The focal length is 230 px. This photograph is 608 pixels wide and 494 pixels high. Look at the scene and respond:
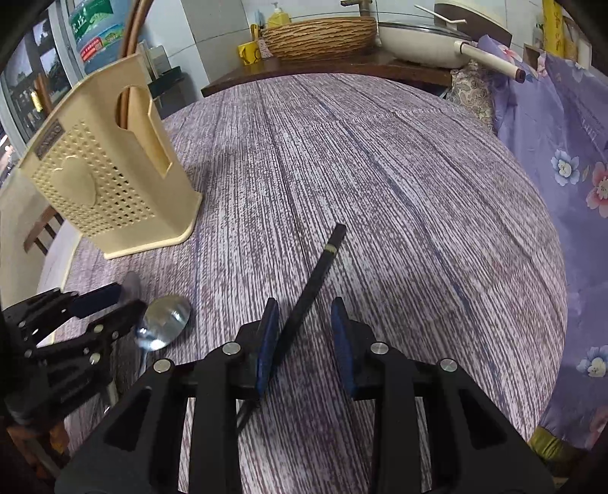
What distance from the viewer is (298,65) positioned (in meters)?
0.53

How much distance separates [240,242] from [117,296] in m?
0.13

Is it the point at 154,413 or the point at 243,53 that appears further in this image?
the point at 243,53

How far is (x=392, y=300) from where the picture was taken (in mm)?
125

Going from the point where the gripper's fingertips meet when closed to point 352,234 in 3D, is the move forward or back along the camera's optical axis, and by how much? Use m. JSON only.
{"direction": "forward", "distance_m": 0.028}

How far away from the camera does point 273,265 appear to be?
153mm

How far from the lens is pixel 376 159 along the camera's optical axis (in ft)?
0.66

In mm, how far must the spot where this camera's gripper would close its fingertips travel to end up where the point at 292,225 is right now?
67

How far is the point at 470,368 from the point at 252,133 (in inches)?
12.44

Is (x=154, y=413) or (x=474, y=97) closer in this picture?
(x=154, y=413)

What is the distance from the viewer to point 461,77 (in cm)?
39.1

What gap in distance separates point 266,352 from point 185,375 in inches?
1.30

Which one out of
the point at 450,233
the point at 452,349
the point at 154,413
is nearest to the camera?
the point at 154,413

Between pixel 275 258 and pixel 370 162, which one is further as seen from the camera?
pixel 370 162

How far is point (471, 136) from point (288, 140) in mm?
228

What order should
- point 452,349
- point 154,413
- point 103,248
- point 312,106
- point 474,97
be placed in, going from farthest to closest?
1. point 474,97
2. point 312,106
3. point 103,248
4. point 452,349
5. point 154,413

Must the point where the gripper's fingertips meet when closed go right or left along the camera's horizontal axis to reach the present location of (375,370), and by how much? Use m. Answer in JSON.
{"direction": "right", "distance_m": 0.022}

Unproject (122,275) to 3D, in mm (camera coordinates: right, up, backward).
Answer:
(-175, -29, -173)

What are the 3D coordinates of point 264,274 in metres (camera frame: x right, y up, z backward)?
(-0.026, -0.019, -0.150)

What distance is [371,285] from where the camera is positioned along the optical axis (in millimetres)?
134

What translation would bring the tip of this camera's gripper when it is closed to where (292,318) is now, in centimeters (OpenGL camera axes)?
(-0.8, -0.5, -0.1)

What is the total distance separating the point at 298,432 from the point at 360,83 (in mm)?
486

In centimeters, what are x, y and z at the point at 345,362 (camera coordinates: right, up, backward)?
(1.5, -4.2, -7.6)

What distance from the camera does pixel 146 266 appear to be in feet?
0.57

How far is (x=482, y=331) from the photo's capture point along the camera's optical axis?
0.329ft

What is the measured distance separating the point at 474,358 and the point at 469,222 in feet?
0.33

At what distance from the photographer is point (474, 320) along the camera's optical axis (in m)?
0.11
